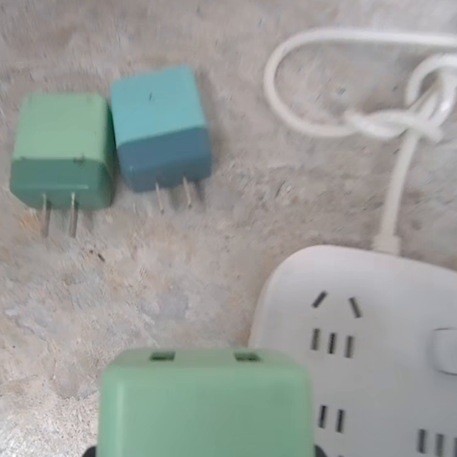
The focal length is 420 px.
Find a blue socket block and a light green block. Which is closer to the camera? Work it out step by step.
Blue socket block: pixel (160, 121), depth ≈ 18.5 cm
Light green block: pixel (205, 449), depth ≈ 7.3 cm
Depths: 7.3 < 18.5
Closer: light green block
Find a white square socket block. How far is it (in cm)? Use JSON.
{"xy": [399, 333], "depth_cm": 15.9}
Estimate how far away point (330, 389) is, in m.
0.155
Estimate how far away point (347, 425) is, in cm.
15.2
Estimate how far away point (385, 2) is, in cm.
22.7
